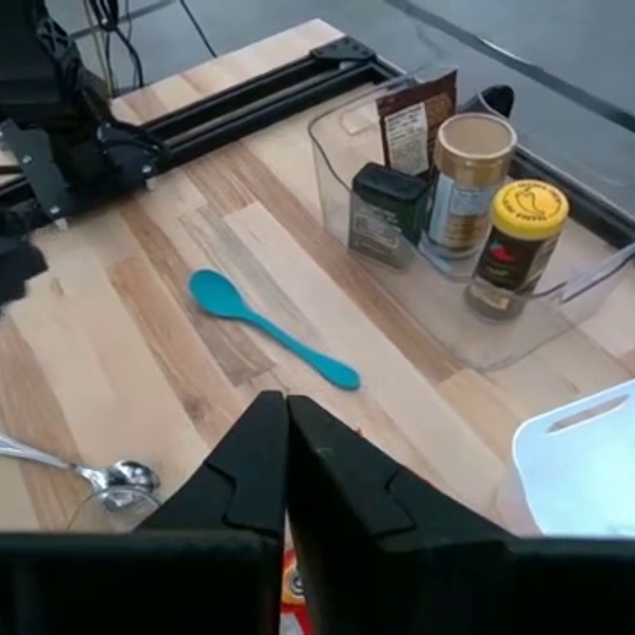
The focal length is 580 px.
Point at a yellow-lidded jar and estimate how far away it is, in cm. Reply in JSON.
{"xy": [528, 205], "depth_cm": 39.7}
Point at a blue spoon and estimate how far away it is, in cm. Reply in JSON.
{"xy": [216, 293], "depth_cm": 52.0}
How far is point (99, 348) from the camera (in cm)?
50.8
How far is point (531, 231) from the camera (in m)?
0.39
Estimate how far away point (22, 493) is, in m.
0.43
